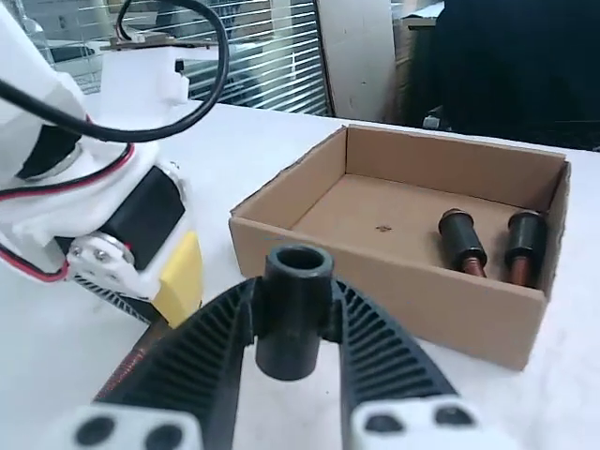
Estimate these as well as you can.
How far is the black sleeve from me, looking through this camera? Spell it out.
twelve centimetres
Set the gripper width for the black sleeve: how wide is it? Spell it out.
two centimetres
I'd like the real length of the black sleeve, please. Spell it out.
four centimetres
